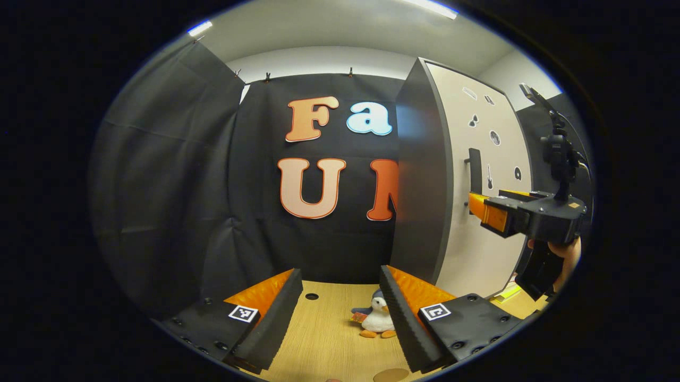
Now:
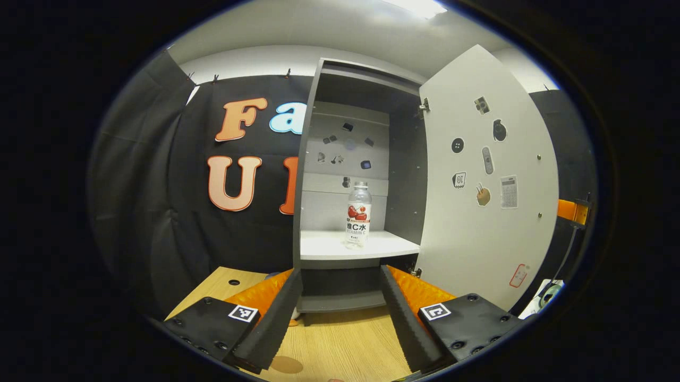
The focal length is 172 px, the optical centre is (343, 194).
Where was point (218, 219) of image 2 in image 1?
[291, 228]
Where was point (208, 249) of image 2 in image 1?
[275, 260]
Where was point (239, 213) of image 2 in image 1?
[320, 221]
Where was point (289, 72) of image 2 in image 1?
[351, 71]
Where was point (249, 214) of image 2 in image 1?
[332, 221]
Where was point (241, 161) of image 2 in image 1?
[321, 164]
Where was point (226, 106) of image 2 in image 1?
[291, 104]
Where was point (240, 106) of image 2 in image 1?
[308, 105]
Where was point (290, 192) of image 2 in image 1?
[379, 197]
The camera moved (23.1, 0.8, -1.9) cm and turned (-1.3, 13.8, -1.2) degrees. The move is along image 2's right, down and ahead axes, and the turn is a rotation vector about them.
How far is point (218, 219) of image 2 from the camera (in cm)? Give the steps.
Same point in image 1: (291, 228)
Lens distortion: too large to triangulate
Depth ≈ 71.1 cm
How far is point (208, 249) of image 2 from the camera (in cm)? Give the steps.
Same point in image 1: (275, 260)
Lens distortion: too large to triangulate
Depth ≈ 70.3 cm
